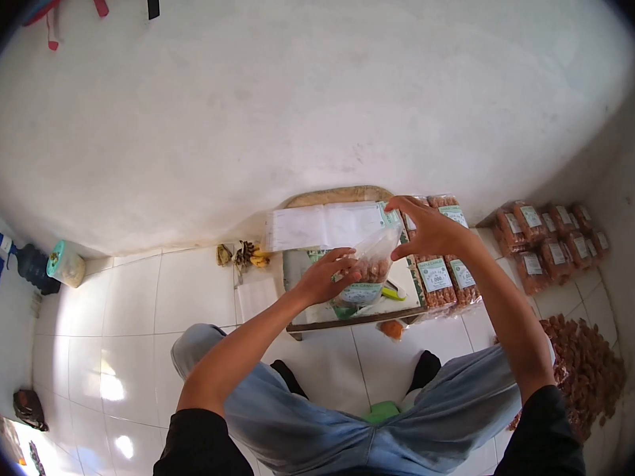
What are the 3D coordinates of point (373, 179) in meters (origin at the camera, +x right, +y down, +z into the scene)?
(0.177, -0.189, 0.752)

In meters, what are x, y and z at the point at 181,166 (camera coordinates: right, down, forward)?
(-0.437, -0.233, 0.674)

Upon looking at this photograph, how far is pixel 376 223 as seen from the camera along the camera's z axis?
0.756 meters

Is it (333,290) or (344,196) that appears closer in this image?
(333,290)

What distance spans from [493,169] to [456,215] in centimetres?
22.8

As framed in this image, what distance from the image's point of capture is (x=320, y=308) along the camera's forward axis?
647 millimetres

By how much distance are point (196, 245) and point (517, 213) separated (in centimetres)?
140.7

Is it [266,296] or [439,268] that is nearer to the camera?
[439,268]

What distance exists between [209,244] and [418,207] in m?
0.890

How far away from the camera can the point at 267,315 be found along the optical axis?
396mm

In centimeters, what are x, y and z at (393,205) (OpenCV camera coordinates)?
(12.7, -5.5, 39.1)

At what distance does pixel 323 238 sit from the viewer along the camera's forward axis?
751mm

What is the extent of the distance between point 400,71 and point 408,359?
822mm

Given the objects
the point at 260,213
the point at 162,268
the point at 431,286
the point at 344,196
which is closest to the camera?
the point at 431,286

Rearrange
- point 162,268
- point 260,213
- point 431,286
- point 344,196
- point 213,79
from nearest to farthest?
point 213,79, point 431,286, point 344,196, point 260,213, point 162,268

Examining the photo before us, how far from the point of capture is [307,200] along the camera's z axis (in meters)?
0.792

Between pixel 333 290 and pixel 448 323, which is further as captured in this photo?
pixel 448 323

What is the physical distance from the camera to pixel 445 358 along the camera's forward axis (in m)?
0.649

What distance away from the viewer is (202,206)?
0.818 metres

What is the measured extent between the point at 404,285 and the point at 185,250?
937mm

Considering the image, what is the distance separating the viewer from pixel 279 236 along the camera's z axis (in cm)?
76.5

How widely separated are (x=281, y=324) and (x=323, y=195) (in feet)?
1.615

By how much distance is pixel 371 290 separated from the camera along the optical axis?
0.538 meters
